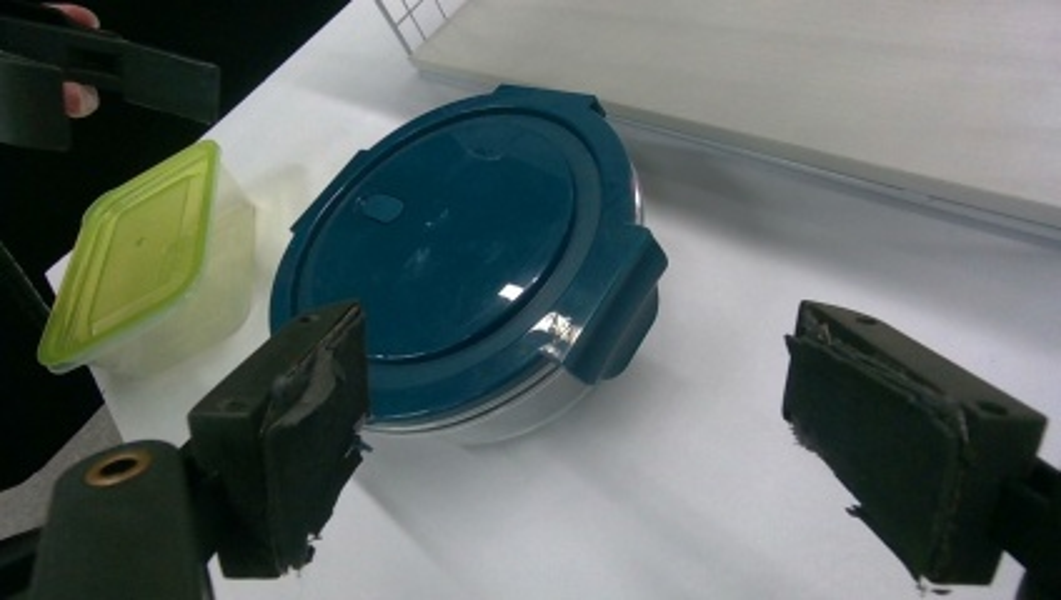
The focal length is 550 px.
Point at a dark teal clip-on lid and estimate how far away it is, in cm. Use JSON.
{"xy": [464, 256], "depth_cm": 18.6}
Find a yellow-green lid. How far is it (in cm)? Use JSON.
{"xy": [138, 268], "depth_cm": 31.1}
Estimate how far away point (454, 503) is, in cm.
21.5
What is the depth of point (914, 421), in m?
0.07
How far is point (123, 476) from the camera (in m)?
0.06
